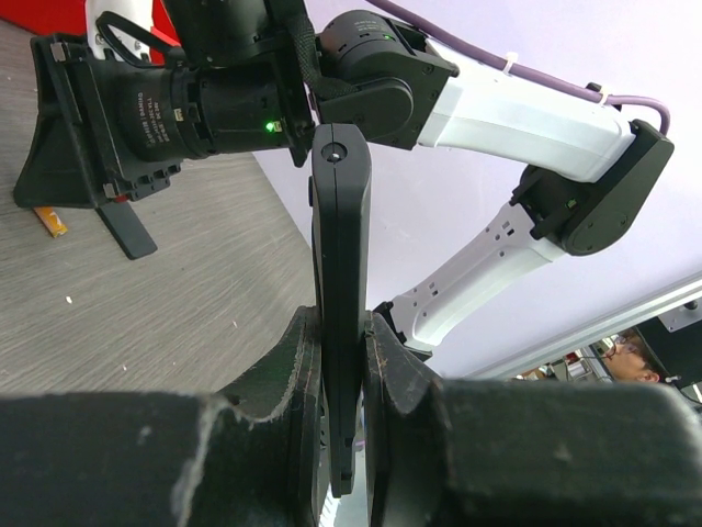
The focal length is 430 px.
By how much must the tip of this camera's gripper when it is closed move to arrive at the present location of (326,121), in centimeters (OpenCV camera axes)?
(-1.1, -10.0, 9.5)

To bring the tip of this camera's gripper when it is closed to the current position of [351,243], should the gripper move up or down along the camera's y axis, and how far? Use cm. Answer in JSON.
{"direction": "up", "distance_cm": 2.3}

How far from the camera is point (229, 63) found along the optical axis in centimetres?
22.8

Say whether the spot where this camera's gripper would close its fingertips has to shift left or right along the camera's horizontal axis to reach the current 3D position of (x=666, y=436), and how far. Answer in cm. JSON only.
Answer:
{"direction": "right", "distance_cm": 2.7}

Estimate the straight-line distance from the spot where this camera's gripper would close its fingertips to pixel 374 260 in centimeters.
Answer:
70.1

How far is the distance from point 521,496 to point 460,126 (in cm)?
28.7

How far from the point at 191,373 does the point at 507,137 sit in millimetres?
320

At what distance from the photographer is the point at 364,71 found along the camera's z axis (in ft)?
0.785

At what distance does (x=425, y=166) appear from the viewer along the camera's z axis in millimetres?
788

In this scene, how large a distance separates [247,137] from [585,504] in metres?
0.261

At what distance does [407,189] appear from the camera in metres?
0.802

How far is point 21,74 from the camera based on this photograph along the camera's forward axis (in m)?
0.364

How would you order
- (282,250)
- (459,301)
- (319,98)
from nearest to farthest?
1. (319,98)
2. (459,301)
3. (282,250)

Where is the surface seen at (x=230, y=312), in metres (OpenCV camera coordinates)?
(-0.133, 0.051, 0.474)

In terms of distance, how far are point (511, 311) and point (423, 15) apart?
0.554m

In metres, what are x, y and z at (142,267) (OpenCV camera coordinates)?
(-0.187, 0.001, 0.382)

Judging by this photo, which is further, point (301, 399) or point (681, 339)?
point (681, 339)

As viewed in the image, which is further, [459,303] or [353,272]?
[459,303]

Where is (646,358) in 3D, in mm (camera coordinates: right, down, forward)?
(638, 200, 922)

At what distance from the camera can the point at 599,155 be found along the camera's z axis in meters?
0.334

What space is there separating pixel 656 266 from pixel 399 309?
1.862 ft

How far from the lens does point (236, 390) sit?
7.8 cm

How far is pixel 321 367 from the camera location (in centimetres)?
11.4

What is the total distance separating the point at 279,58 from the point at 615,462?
0.251 meters

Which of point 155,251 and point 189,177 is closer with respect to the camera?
point 155,251

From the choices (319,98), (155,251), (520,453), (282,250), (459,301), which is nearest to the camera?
(520,453)

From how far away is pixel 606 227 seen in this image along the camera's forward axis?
0.378 metres
